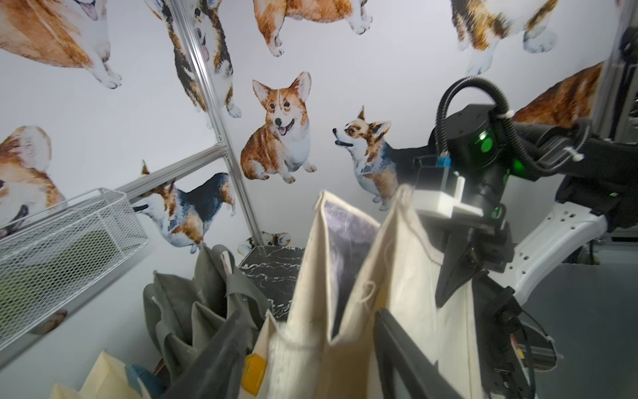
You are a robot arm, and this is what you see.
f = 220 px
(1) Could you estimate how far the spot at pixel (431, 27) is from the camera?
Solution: Estimated at 53 cm.
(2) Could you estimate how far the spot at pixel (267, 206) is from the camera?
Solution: Estimated at 92 cm.
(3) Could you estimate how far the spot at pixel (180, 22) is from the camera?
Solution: Estimated at 70 cm.
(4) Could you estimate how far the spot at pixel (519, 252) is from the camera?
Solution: Estimated at 42 cm.
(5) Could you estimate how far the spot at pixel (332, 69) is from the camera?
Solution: Estimated at 64 cm.
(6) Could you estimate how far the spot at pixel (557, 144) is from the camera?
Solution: Estimated at 27 cm.
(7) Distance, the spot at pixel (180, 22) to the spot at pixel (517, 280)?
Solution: Looks like 105 cm.
